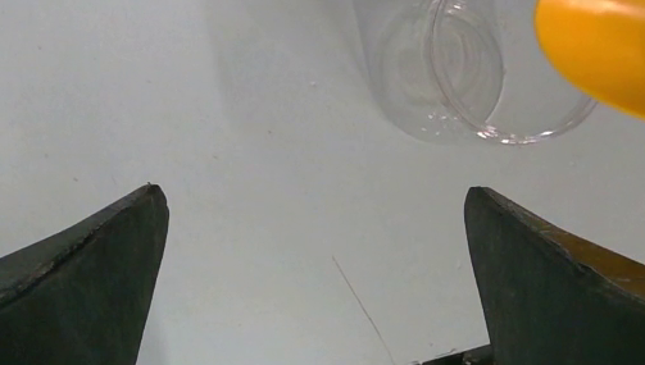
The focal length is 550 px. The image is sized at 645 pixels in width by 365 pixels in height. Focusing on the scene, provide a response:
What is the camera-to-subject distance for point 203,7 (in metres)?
0.296

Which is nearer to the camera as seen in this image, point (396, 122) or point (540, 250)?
point (540, 250)

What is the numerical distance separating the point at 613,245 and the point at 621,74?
19.0 centimetres

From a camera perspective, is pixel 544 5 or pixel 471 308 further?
pixel 471 308

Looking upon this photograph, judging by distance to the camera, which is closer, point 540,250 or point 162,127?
point 540,250

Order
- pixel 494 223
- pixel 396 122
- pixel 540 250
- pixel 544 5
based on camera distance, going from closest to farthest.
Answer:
1. pixel 540 250
2. pixel 494 223
3. pixel 544 5
4. pixel 396 122

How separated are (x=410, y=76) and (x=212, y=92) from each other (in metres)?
0.115

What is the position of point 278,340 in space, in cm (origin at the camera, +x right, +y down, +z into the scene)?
(-2.5, 8.7, 31.7)

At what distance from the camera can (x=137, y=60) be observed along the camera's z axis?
292 mm

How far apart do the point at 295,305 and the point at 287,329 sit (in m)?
0.014

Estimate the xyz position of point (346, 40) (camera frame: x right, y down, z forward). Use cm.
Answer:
(1.4, -8.2, 31.2)

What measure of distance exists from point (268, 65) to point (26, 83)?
128 millimetres

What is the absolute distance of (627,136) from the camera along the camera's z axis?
0.348 meters

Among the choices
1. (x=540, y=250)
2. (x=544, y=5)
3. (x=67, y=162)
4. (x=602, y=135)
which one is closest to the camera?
(x=540, y=250)

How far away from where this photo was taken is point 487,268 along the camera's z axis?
0.132 metres

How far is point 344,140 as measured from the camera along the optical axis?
31.5cm

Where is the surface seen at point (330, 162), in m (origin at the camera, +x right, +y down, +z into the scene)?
(0.004, -0.012, 0.315)

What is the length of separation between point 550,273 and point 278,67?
0.767 feet

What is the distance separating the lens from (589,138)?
343 mm

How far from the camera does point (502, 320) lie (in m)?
0.122

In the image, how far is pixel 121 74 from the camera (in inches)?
11.48

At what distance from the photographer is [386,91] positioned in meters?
0.318
